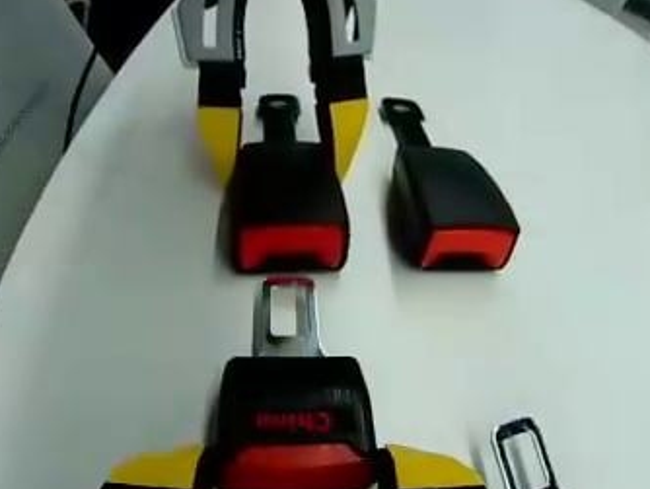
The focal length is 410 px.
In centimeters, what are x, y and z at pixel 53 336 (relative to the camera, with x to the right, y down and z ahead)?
(-12.4, 4.3, 15.7)

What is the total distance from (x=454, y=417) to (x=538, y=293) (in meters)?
0.09

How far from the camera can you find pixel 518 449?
142 mm

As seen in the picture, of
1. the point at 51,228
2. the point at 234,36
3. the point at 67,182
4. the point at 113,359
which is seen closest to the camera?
the point at 113,359

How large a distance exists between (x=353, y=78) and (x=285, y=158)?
0.182 feet

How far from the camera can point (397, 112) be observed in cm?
28.9

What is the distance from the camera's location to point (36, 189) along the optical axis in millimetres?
239

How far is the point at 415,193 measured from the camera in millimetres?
196

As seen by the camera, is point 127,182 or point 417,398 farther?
point 127,182

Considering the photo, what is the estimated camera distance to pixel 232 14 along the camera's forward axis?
6.72 inches

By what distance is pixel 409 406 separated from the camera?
15.4cm

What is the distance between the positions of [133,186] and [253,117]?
0.10 m

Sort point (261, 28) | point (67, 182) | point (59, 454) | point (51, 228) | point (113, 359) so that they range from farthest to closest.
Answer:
1. point (261, 28)
2. point (67, 182)
3. point (51, 228)
4. point (113, 359)
5. point (59, 454)

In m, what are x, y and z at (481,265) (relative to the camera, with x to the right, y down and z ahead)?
(0.078, 0.010, 0.196)

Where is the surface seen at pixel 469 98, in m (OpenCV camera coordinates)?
(0.129, -0.126, 0.330)

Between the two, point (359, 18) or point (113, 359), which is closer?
point (113, 359)

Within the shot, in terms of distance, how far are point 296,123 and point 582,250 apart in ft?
0.67

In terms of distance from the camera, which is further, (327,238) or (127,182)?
(127,182)

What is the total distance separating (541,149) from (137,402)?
0.32 metres

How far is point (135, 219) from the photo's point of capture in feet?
0.69

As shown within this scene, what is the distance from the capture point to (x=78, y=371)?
0.15m

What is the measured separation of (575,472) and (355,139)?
0.20m

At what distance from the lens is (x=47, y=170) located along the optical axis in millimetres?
250
